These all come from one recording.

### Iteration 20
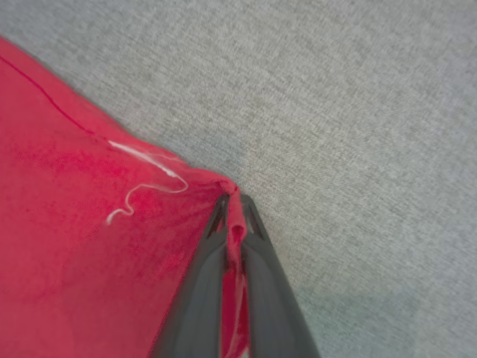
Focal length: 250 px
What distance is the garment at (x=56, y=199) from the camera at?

Somewhere near 8.9 centimetres.


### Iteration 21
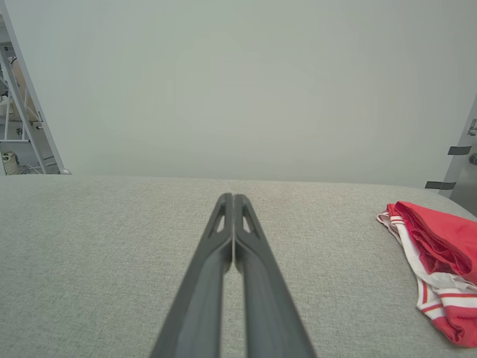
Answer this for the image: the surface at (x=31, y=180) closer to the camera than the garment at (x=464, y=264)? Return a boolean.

False

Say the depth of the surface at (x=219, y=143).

I'd say 68.8 centimetres.

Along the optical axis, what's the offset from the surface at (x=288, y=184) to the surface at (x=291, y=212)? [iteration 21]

I'd say -11.5 centimetres.

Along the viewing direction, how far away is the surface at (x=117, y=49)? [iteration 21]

Around 61.9 centimetres.

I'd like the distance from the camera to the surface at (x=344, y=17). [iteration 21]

It's about 50.3 centimetres away.

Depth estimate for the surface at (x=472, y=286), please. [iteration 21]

Its depth is about 22.8 centimetres.

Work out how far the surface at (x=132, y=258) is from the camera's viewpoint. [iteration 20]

I'd estimate 9.3 centimetres.

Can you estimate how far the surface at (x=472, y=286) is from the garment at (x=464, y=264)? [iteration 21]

About 2.0 centimetres, straight-line.

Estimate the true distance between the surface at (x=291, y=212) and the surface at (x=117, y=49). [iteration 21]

Roughly 61.1 centimetres.

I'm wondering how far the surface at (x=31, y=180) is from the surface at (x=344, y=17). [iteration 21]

About 76.2 centimetres, straight-line.

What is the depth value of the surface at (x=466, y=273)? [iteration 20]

About 10.9 centimetres from the camera.

